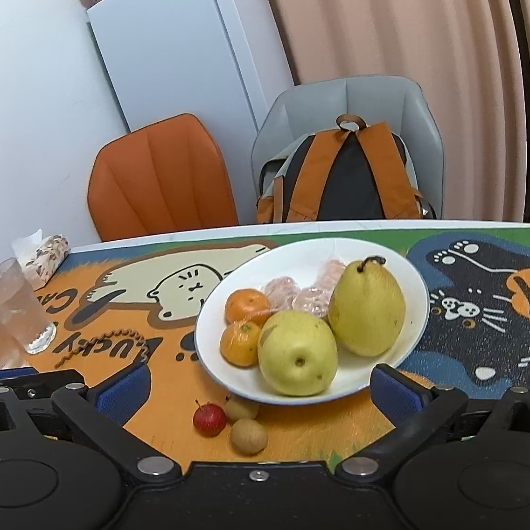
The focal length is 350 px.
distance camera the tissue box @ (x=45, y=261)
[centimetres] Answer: 61
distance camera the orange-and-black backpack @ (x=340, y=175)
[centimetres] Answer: 68
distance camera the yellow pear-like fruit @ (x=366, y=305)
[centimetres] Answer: 23
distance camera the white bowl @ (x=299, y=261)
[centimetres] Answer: 37
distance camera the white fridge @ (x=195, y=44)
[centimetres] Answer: 90
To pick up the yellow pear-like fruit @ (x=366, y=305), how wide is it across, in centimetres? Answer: 6
